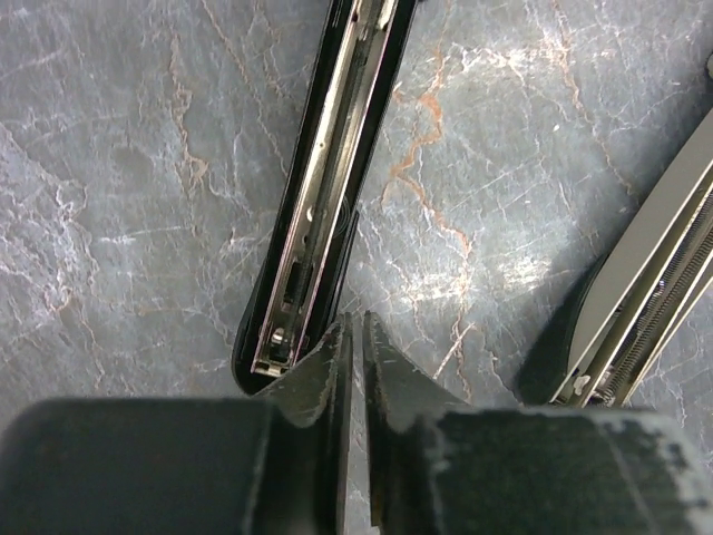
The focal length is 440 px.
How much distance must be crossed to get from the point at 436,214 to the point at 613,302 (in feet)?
0.210

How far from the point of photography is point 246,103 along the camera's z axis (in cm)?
14.7

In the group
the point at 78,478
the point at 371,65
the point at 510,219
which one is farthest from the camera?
the point at 510,219

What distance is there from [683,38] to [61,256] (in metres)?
0.230

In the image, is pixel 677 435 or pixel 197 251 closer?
pixel 677 435

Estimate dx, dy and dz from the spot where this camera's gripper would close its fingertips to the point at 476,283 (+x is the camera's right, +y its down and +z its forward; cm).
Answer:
(4.4, -1.4, 1.1)

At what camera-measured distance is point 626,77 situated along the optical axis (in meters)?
0.152

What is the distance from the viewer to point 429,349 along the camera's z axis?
6.42 inches

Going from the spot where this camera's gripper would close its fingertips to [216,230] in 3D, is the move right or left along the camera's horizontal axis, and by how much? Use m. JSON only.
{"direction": "left", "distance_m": 0.049}

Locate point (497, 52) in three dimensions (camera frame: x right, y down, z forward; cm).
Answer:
(4.6, -7.4, 14.9)

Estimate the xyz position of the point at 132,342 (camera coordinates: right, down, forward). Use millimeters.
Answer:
(-84, 27, 157)

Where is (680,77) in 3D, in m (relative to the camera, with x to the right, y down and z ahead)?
(0.112, -0.068, 0.153)

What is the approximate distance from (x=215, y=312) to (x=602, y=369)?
13.1 cm

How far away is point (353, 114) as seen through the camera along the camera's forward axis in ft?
0.448

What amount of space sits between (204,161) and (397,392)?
0.111m

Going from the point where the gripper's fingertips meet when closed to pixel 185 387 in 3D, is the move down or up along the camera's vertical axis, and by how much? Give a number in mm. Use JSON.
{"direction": "down", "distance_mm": 24}

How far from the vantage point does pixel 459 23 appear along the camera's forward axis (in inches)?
5.77

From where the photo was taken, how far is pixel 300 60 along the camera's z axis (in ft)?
0.479

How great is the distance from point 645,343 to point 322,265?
0.106 m

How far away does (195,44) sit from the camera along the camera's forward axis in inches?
5.65

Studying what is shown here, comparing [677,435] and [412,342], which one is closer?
[677,435]

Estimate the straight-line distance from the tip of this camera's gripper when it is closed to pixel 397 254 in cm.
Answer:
3.0

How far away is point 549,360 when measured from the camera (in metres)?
0.156

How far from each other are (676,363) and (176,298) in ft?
0.630

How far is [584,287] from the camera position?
15.6 cm

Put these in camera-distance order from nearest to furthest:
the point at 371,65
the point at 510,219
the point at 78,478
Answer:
the point at 78,478, the point at 371,65, the point at 510,219
